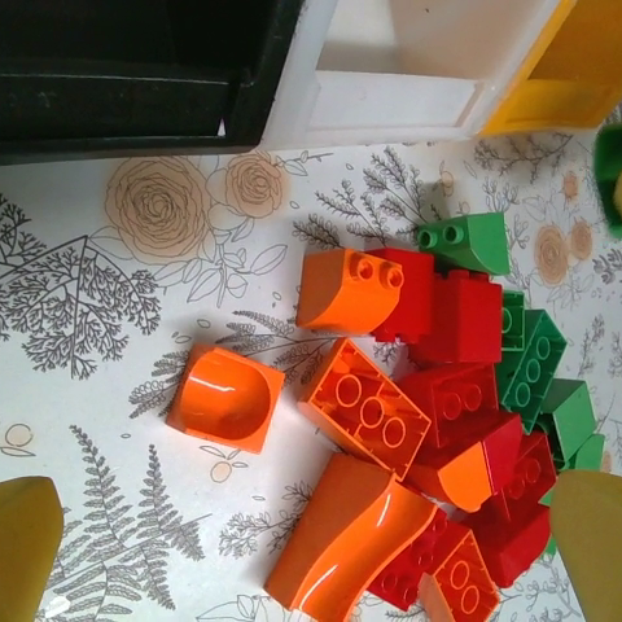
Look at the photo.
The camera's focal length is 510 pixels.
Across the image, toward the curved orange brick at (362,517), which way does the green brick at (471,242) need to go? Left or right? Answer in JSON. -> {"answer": "left"}
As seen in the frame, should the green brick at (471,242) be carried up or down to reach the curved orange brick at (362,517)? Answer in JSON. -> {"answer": "down"}
